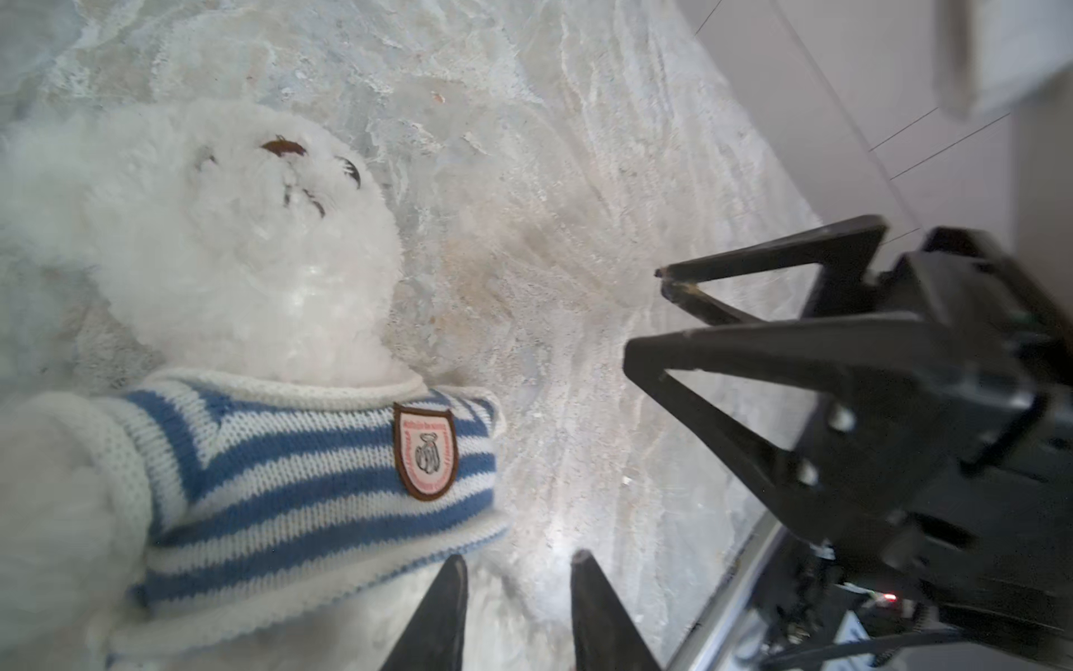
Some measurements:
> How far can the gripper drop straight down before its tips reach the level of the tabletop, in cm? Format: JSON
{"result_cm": 14.1}
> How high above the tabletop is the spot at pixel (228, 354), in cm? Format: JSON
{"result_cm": 8.2}
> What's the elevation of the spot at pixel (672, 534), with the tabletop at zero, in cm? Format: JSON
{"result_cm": 0.0}
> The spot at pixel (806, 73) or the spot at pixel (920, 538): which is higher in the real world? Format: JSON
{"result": "spot at pixel (920, 538)"}
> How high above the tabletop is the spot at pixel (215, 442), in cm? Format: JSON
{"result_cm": 9.5}
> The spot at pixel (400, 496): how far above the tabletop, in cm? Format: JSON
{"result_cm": 8.0}
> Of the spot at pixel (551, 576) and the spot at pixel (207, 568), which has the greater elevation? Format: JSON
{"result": "spot at pixel (207, 568)"}
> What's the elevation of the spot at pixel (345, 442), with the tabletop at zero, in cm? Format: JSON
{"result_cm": 8.7}
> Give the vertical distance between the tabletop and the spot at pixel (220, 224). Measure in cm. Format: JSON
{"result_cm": 9.6}
